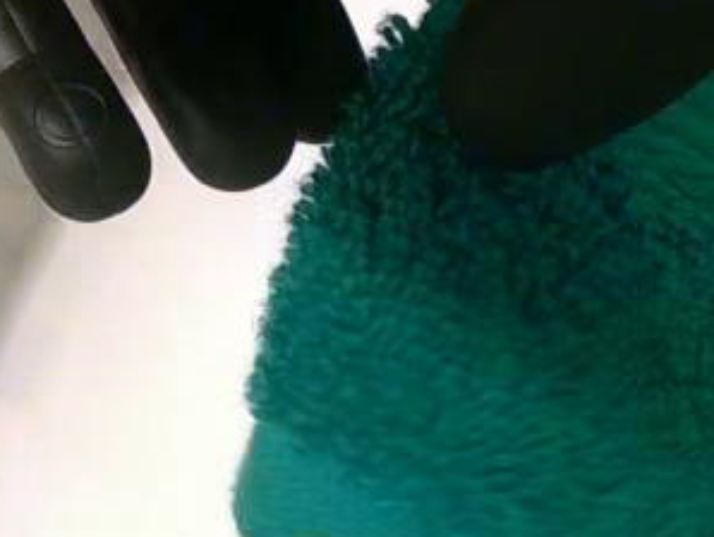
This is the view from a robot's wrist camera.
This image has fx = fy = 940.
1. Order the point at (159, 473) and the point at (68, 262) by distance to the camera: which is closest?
point at (159, 473)
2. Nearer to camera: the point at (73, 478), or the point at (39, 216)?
point at (73, 478)
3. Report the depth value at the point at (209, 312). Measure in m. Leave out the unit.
0.406
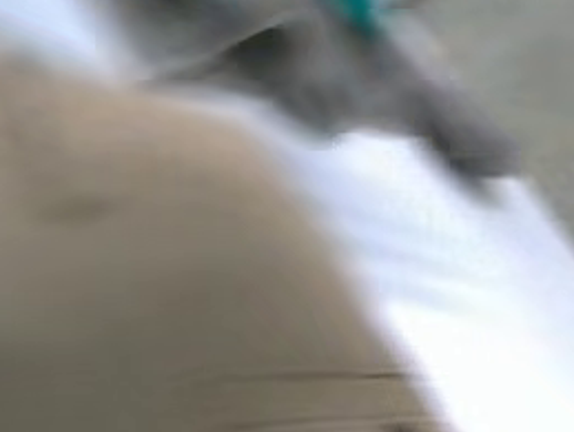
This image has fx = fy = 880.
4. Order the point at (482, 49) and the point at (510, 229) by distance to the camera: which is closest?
point at (510, 229)
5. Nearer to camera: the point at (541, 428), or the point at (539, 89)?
point at (541, 428)
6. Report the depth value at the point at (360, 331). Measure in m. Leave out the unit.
0.398
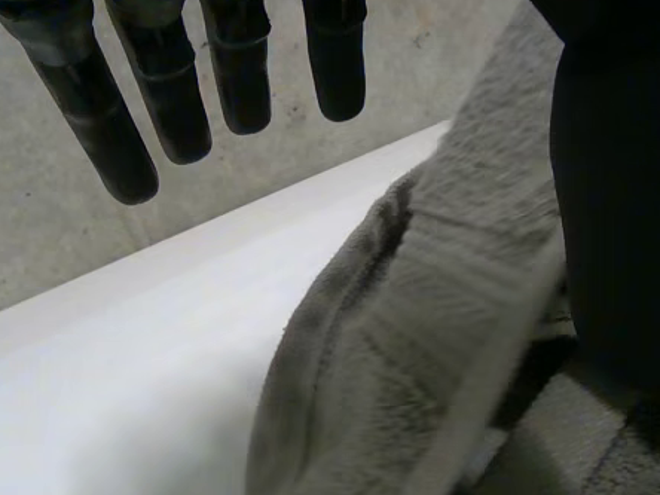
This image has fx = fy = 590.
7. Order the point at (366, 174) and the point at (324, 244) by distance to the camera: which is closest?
point at (324, 244)
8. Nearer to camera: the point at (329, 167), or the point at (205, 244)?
point at (205, 244)
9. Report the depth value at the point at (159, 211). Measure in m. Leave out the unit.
0.606
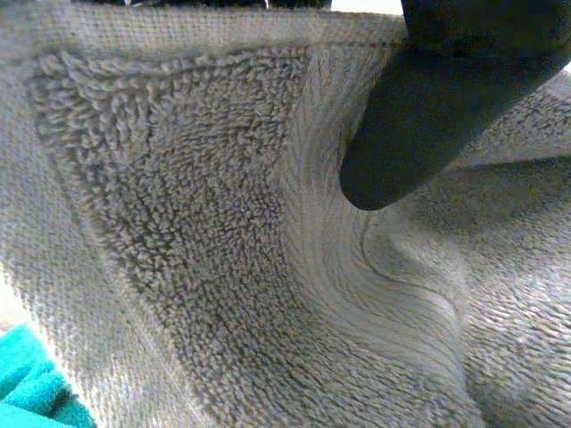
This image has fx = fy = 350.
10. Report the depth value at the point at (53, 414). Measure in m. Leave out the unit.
0.219
